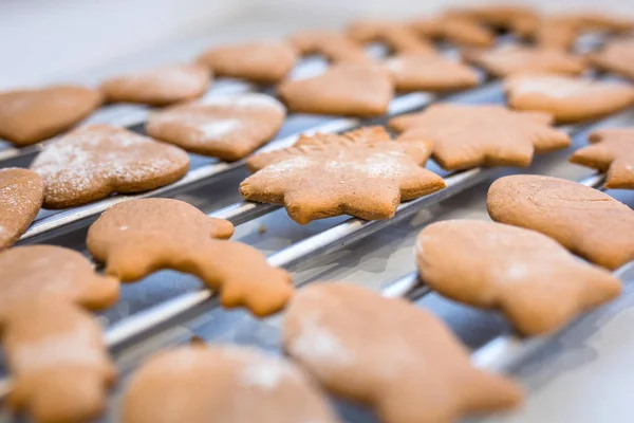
The 3D distance between the golden brown cookie at x=341, y=176 and the point at x=580, y=236 comes to 3 inches.
The offset in depth of the point at x=157, y=79 relative to the gingerbread cookie at x=187, y=252 is 5 inches.
Seen from the camera, the point at x=625, y=140 lies further off than the point at x=578, y=351 by about 3 inches.
The camera sees the golden brown cookie at x=341, y=176 at a depth of 13 inches.
The range from the camera to the point at x=580, y=236 is 12 inches.
The distance of the point at x=625, y=140 from the gingerbread cookie at x=187, y=252 is about 7 inches.
